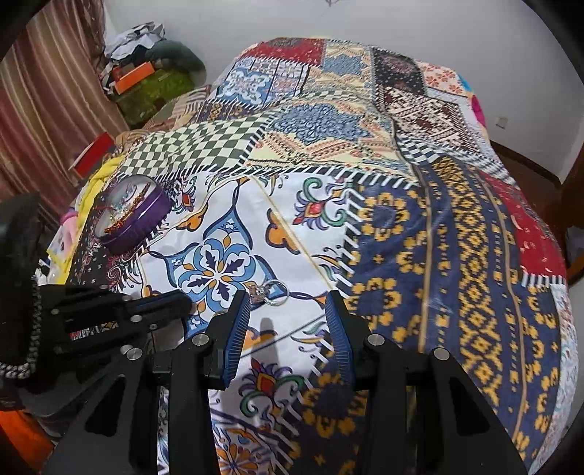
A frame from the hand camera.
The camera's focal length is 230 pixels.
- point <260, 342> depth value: 0.145 metres
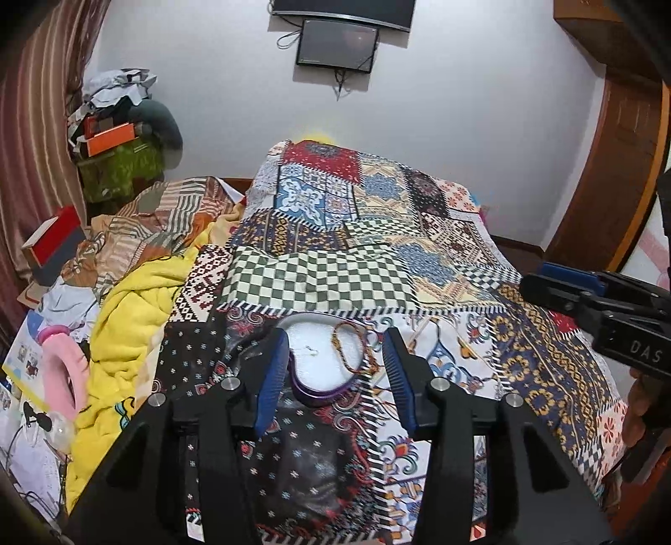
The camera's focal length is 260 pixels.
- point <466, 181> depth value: 1.532 metres
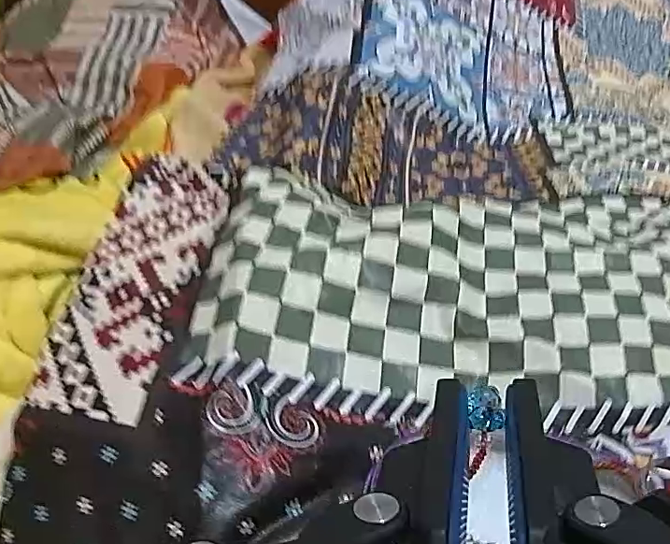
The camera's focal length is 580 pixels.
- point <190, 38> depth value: 0.792 metres
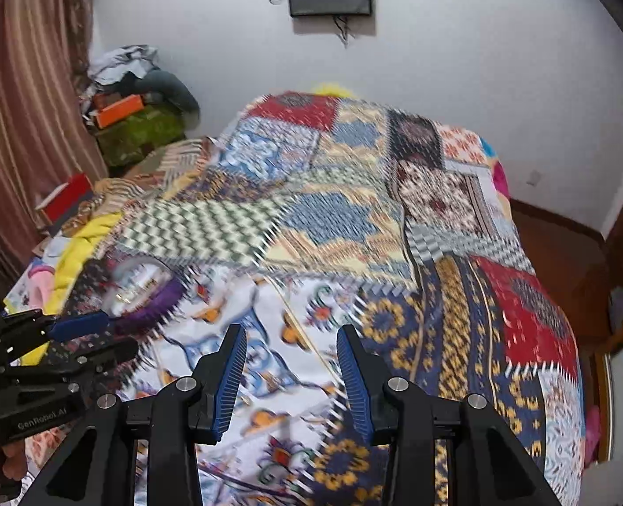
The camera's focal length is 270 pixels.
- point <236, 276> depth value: 0.278 metres
